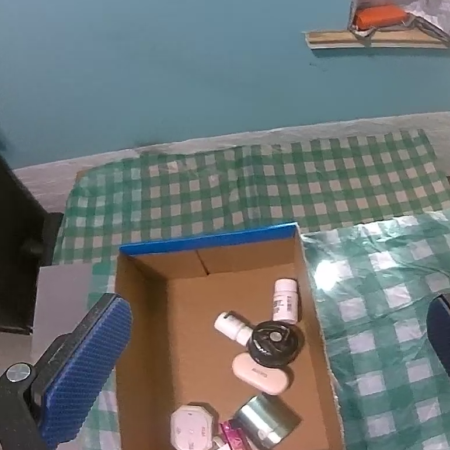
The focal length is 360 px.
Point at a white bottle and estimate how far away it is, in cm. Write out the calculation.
Location: (284, 299)
Opposite edges: (285, 322), (287, 278)
Apparent size = √((287 − 285)² + (322 − 278)²) = 44 px
Real size ≈ 5.8 cm
Distance = focal length × real size ÷ apparent size = 360 × 5.8 ÷ 44 = 47.5 cm
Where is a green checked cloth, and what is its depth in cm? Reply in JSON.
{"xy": [402, 328], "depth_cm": 44.4}
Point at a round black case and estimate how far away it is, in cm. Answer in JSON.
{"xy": [274, 342], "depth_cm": 40.2}
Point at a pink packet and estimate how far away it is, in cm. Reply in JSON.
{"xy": [242, 446], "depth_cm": 33.0}
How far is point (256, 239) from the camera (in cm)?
42.9
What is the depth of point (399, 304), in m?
0.47
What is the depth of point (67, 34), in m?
0.68
